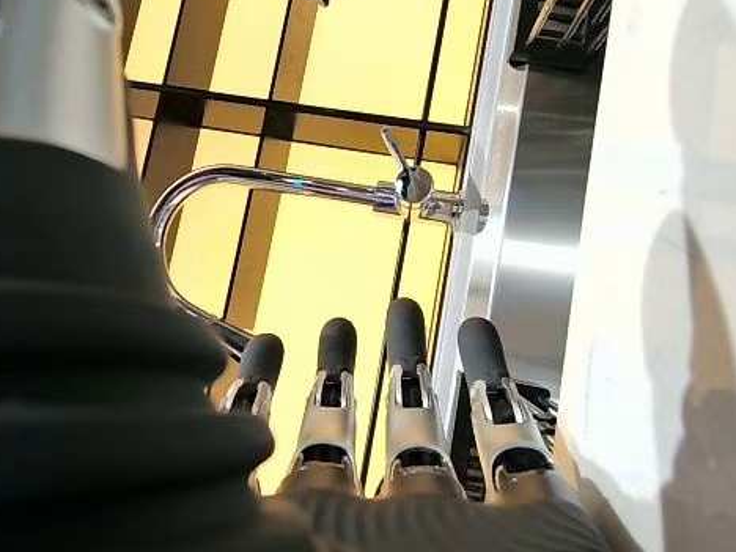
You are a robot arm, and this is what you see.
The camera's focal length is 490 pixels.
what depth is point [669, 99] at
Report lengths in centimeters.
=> 9.8 cm
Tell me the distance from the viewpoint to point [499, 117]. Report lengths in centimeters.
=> 51.3 cm
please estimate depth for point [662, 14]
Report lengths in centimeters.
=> 10.5 cm
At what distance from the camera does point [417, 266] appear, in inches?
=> 26.4 in
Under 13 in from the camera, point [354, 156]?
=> No
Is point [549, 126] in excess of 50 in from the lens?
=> No
